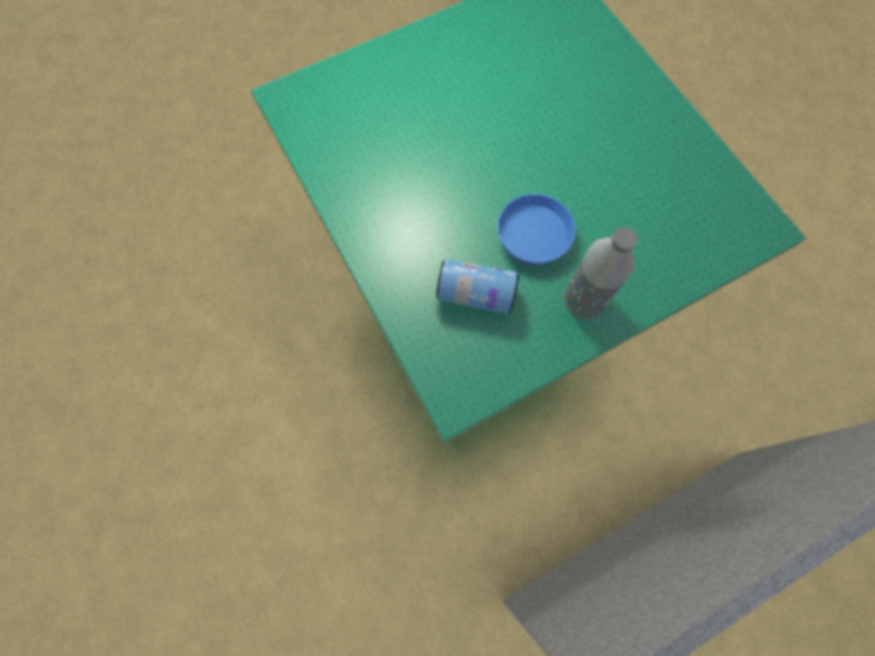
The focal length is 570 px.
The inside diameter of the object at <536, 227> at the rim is 12.4 cm.
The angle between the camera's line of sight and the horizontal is 71 deg.
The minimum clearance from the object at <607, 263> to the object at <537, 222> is 4.2 cm.
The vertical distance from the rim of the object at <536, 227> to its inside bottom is 2.5 cm.
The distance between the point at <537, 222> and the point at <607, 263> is 23.5 cm.
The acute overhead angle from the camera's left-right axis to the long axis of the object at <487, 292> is 12 deg.
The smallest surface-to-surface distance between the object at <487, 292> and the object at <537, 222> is 3.0 cm.
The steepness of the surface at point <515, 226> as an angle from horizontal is 1 deg.
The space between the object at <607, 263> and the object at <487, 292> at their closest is 7.9 cm.
